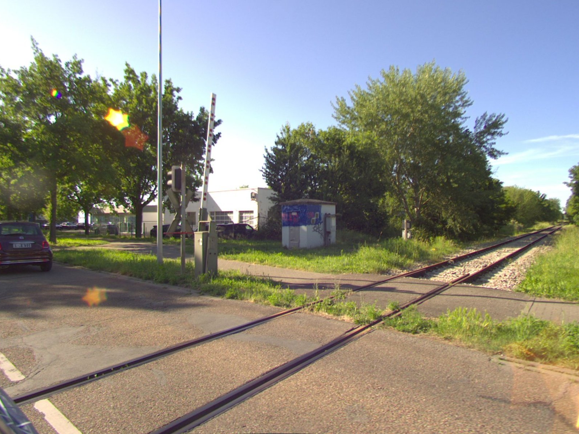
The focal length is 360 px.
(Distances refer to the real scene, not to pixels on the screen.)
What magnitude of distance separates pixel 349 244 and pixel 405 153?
627 inches

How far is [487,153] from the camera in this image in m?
38.4

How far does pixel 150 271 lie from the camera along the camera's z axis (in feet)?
30.0

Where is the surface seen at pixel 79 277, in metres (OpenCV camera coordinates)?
(-5.76, 1.62, 9.74)

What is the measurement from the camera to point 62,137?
61.7 feet

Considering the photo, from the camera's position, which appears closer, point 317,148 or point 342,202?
point 342,202

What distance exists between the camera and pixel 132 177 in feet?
94.4

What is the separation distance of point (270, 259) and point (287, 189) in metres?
14.8

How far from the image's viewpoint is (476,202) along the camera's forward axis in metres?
32.6

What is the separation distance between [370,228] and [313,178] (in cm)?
573

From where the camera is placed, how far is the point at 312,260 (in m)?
13.1

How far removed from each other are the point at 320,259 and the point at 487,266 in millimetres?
6407

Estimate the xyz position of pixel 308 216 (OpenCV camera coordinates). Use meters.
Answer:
(0.97, -0.01, 18.45)

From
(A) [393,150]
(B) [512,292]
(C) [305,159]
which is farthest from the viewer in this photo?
(A) [393,150]

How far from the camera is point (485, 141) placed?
1491 inches

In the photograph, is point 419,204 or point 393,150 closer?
point 393,150

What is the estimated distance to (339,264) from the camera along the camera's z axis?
11.5m

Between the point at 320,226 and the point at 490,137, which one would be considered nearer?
the point at 320,226

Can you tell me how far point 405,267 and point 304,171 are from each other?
1529cm

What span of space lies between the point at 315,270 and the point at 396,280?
7.95 feet

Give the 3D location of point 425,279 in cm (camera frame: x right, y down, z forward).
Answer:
(390, 175, 1050)

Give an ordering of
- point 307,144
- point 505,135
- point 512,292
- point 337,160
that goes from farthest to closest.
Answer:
point 505,135 > point 307,144 > point 337,160 > point 512,292

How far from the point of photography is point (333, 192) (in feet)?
88.8
